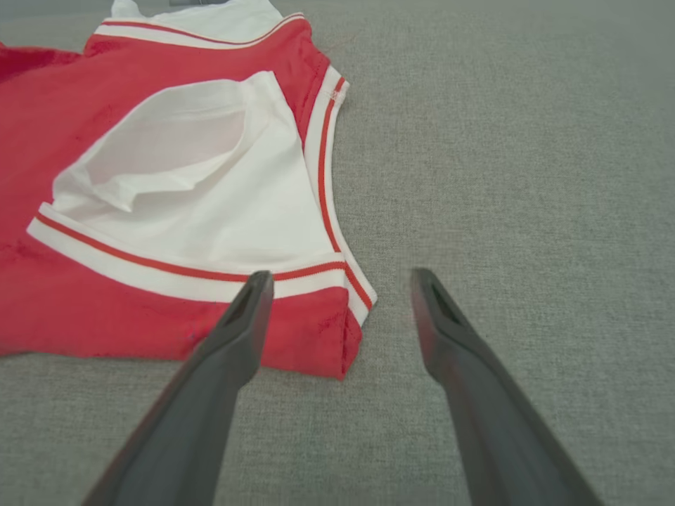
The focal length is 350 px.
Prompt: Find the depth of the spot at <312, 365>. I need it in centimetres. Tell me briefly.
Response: The spot at <312, 365> has a depth from the camera of 14.5 cm.

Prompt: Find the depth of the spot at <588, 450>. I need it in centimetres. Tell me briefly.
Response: The spot at <588, 450> has a depth from the camera of 14.3 cm.

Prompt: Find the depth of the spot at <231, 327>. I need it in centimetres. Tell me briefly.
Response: The spot at <231, 327> has a depth from the camera of 7.9 cm.

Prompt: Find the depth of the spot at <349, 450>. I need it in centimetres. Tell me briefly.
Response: The spot at <349, 450> has a depth from the camera of 14.0 cm.

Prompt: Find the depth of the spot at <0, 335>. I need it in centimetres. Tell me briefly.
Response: The spot at <0, 335> has a depth from the camera of 14.9 cm.

